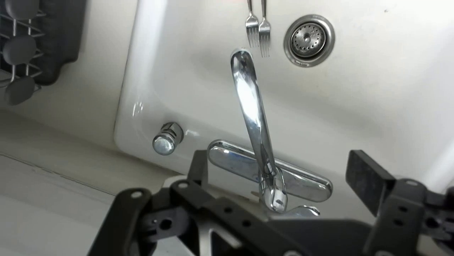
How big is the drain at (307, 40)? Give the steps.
Actual size: about 11.0 cm
Edge pixels: (290, 26), (327, 55)
Apparent size = sqrt((327 - 290)^2 + (55 - 26)^2) = 47 px
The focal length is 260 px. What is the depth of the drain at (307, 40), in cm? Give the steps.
Depth = focal length * actual size / apparent size = 260 * 11.0 / 47 = 60.9 cm
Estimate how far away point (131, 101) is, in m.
0.486
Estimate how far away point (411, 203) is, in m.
0.094
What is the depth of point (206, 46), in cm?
61.2
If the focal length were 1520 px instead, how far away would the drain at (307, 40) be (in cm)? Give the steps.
Depth = focal length * actual size / apparent size = 1520 * 11.0 / 47 = 355.7 cm
